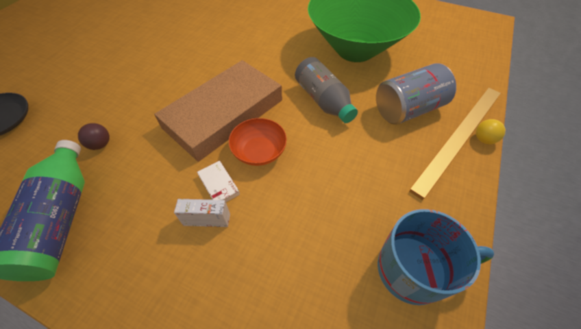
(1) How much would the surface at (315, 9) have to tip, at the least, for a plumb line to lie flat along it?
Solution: 35°
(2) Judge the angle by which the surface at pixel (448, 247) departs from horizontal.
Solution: 87°
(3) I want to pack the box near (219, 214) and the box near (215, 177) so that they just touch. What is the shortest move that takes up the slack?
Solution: 10 mm
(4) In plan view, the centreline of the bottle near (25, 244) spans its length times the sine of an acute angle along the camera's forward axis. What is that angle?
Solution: 84°
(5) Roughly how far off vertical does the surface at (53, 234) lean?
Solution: 19°
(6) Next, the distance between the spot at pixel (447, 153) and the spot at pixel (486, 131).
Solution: 70 mm
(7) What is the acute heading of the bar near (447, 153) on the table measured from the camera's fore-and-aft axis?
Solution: 42°
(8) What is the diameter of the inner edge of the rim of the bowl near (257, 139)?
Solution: 87 mm
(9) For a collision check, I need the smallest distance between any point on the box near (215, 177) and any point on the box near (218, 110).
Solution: 24 mm
